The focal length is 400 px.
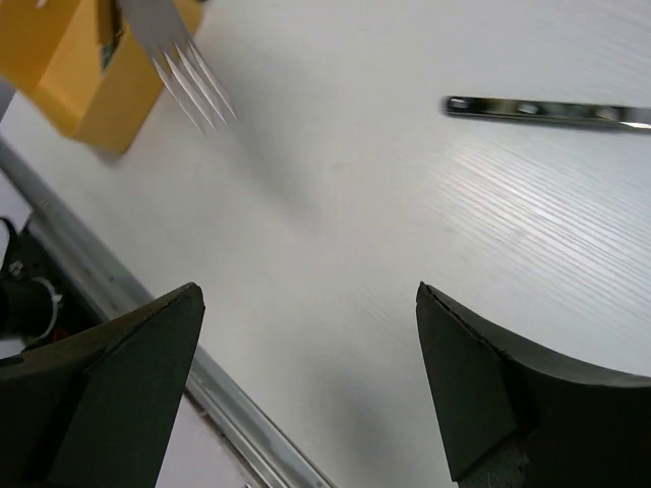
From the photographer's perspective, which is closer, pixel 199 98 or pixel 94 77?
pixel 199 98

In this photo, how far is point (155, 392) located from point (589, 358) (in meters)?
0.257

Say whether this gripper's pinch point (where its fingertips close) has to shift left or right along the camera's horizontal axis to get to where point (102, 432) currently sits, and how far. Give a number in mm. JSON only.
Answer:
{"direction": "left", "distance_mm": 41}

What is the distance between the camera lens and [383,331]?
0.301m

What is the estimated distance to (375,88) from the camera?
1.054 feet

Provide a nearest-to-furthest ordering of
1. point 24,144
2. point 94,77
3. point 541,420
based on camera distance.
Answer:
point 541,420, point 94,77, point 24,144

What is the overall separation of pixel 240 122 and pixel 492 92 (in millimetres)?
217

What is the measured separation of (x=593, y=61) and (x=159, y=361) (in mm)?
314

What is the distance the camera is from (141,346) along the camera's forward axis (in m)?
0.100

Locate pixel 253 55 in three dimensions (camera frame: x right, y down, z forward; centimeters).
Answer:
(-6.8, -18.3, 37.1)

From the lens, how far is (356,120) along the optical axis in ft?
1.066

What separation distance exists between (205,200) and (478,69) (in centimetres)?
25.7

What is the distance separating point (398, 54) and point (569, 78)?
0.409ft

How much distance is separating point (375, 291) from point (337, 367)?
0.068 metres

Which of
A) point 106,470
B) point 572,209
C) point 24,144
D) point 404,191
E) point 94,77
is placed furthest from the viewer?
point 24,144

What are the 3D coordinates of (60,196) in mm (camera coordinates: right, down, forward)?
(-310, -62, 460)

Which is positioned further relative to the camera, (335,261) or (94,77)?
(94,77)

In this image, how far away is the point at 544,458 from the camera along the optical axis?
66 millimetres

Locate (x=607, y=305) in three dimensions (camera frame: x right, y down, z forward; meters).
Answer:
(0.177, 0.035, 0.248)

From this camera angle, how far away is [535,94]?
10.82 inches

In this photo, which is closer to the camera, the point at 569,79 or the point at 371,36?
the point at 569,79

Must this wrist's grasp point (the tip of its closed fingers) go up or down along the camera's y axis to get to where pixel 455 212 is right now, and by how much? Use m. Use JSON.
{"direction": "up", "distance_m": 0.043}

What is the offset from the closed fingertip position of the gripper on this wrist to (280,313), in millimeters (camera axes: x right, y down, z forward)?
(-32, 37, 186)

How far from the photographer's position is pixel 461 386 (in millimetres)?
103

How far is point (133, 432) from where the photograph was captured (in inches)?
3.78

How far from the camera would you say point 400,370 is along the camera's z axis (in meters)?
0.293

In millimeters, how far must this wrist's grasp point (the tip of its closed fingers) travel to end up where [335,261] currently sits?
172
